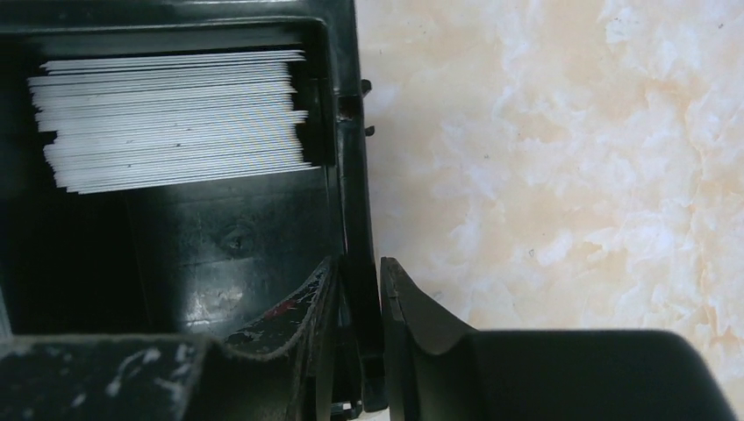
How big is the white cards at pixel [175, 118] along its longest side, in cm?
8

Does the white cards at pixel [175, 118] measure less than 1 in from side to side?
Nope.

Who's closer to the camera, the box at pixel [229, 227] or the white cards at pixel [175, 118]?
white cards

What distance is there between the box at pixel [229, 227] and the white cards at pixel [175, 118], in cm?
6

